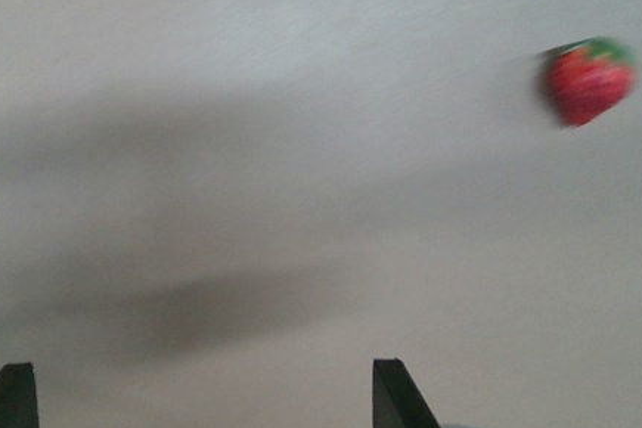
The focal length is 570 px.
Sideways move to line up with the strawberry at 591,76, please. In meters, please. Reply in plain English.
The left/right gap between the gripper fingers and the strawberry at 591,76 measures 0.162 m right.
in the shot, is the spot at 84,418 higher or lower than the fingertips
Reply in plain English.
In the shot, the spot at 84,418 appears lower than the fingertips.
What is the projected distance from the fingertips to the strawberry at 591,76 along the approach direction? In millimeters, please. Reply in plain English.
Looking down the gripper's axis, the fingertips are behind the strawberry at 591,76 by 91 mm.
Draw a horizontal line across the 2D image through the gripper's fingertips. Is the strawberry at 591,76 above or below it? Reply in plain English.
In the 2D image, the strawberry at 591,76 is above the gripper's fingertips.
